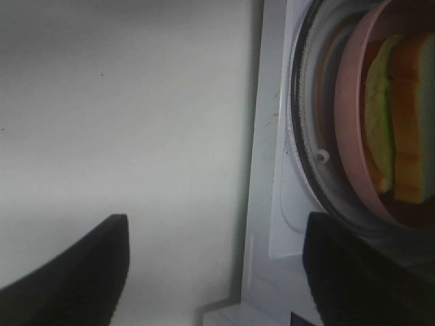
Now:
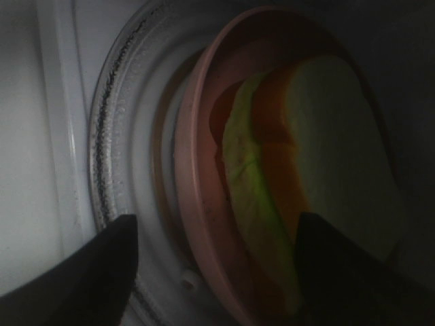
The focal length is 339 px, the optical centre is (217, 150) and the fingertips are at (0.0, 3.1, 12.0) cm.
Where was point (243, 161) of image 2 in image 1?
[377, 89]
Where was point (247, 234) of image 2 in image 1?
[369, 135]
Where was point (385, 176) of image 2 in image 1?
out of view
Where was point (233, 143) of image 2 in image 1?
[374, 75]
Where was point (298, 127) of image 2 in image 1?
[423, 72]
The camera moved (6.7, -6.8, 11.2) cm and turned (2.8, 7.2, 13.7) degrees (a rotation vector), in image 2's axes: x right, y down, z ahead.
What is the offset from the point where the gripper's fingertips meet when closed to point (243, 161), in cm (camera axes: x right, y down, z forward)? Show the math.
Same point in image 1: (377, 89)
Lens distortion: small
Without the rotation = (377, 89) rotated by (-2.8, -7.2, -13.7) degrees = (311, 79)
Parallax in y = 79 - 161 = -82 px
Pixels from centre = 79 - 150 = -71 px
Depth = (focal length · move down - pixels from centre · move ahead) / parallax = (339 · (-6.8) - (-71) · 11.2) / (-82) = (-2305.2 - (-795.2)) / (-82) = -1510 / (-82) = 18.4 cm
Right of the camera = (x - centre x) · depth / focal length = (243 - 217) · 18.4 / 339 = 1.4 cm
Down from the camera = (y - centre y) · depth / focal length = (161 - 150) · 18.4 / 339 = 0.6 cm
From the fingertips = (right, down, depth) - fingertips = (1.4, 0.6, 18.4) - (0.0, 3.1, 12.0) = (1.4, -2.5, 6.4) cm
Is that point where the fingertips would close? no
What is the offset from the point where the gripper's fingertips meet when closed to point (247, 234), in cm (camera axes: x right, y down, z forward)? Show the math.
Same point in image 1: (369, 135)
Lens distortion: small
Without the rotation = (369, 135) rotated by (-2.8, -7.2, -13.7) degrees = (315, 123)
Parallax in y = 123 - 234 = -111 px
Pixels from centre = 123 - 150 = -27 px
Depth = (focal length · move down - pixels from centre · move ahead) / parallax = (339 · (-6.8) - (-27) · 11.2) / (-111) = (-2305.2 - (-302.4)) / (-111) = -2002.8 / (-111) = 18.0 cm
Right of the camera = (x - centre x) · depth / focal length = (247 - 217) · 18.0 / 339 = 1.6 cm
Down from the camera = (y - centre y) · depth / focal length = (234 - 150) · 18.0 / 339 = 4.5 cm
From the fingertips = (right, down, depth) - fingertips = (1.6, 4.5, 18.0) - (0.0, 3.1, 12.0) = (1.6, 1.4, 6.0) cm
Is that point where the fingertips would close? no
